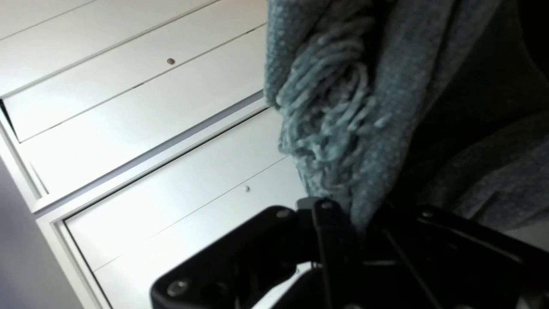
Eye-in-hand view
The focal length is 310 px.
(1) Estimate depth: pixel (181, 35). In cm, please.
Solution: 238.8 centimeters.
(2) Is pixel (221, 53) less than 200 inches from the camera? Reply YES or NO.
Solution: YES.
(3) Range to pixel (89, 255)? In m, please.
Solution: 2.079 meters.
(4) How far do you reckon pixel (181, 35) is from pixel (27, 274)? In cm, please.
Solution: 191.2 centimeters.
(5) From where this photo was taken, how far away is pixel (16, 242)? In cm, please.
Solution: 201.2 centimeters.
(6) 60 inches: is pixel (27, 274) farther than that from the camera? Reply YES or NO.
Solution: YES.
